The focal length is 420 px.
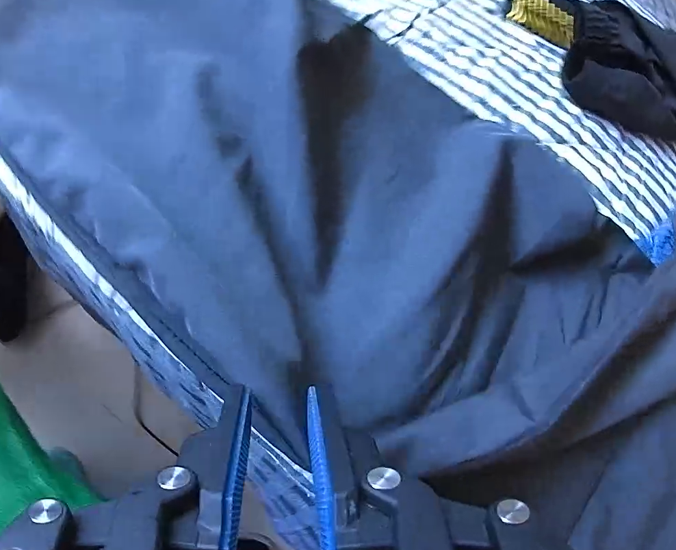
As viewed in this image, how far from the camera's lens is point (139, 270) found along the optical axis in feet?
0.441

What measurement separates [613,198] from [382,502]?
269mm

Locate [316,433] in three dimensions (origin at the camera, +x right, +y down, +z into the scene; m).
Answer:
(-0.004, 0.036, 0.092)

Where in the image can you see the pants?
(174, 142)

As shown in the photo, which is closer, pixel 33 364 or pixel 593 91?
pixel 593 91

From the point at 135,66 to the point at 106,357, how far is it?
520 mm

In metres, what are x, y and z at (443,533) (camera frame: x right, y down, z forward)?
(0.019, 0.042, 0.060)

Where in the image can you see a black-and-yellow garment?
(639, 74)

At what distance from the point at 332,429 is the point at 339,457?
0.034 ft

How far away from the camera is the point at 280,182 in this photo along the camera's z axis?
0.162 meters

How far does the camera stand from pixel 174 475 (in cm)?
6.8

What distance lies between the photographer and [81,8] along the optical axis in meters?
0.174

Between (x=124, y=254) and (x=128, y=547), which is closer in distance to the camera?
(x=128, y=547)

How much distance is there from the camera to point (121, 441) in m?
0.517

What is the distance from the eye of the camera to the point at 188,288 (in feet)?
0.439

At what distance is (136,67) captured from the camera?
16.2 centimetres

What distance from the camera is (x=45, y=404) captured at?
0.511 m

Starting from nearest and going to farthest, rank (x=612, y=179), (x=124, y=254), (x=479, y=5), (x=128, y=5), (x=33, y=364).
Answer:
(x=124, y=254), (x=128, y=5), (x=612, y=179), (x=479, y=5), (x=33, y=364)
